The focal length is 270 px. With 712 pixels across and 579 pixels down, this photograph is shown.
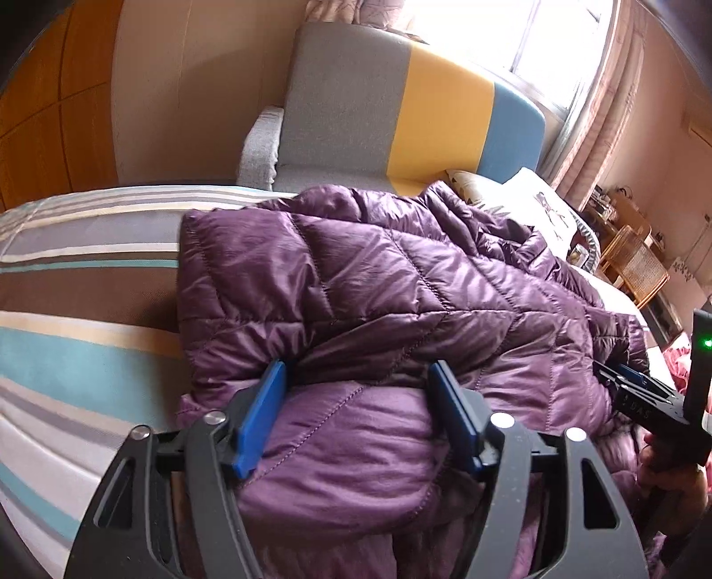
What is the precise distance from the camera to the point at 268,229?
136 millimetres

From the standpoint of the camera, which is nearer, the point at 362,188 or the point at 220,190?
the point at 220,190

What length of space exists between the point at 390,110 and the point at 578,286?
0.81 meters

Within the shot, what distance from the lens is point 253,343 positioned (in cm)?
10.9

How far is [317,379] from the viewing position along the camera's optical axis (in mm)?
115

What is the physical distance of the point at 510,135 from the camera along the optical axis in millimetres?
866

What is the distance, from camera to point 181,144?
3.044ft

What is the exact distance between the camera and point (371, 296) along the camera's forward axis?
12.2cm

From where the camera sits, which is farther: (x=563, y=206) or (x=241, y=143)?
(x=241, y=143)

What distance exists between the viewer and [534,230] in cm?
30.0

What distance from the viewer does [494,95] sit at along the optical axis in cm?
75.4

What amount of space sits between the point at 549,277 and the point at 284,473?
0.31 m

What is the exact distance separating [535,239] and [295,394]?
32.7cm

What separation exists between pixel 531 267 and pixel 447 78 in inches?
34.58

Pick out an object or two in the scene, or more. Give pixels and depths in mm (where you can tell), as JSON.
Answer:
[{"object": "purple quilted jacket", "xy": [356, 276], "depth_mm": 128}, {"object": "green light", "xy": [708, 343]}]

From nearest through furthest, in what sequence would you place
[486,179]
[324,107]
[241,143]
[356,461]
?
[356,461], [324,107], [486,179], [241,143]

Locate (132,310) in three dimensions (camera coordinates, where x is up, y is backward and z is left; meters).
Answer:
(-0.009, -0.138, 0.149)

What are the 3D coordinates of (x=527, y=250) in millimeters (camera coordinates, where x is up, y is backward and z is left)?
(56, -272, -202)
